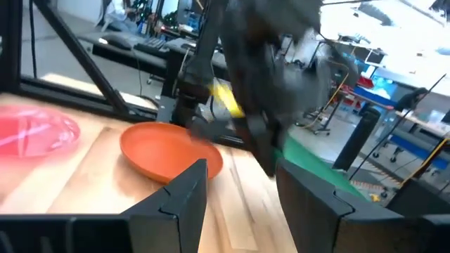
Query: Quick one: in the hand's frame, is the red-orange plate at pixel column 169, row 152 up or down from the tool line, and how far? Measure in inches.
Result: 6.0 inches down
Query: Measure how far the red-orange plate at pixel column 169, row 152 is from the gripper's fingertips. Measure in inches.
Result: 14.7 inches
